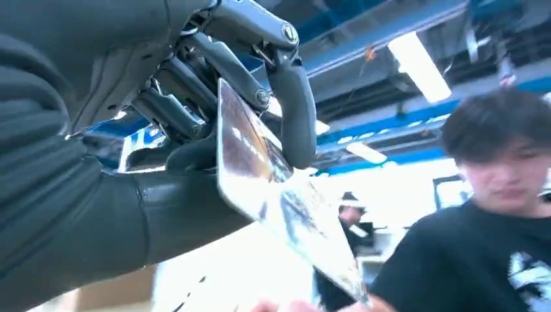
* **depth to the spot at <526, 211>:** 20 in.
